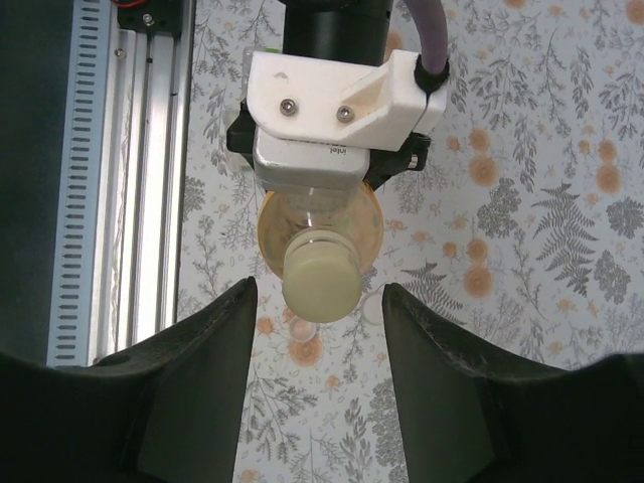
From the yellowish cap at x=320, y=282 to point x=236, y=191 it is 34.9 centimeters.
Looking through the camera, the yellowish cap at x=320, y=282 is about 14.6 centimeters away.
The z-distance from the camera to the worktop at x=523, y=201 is 53.3 centimeters.
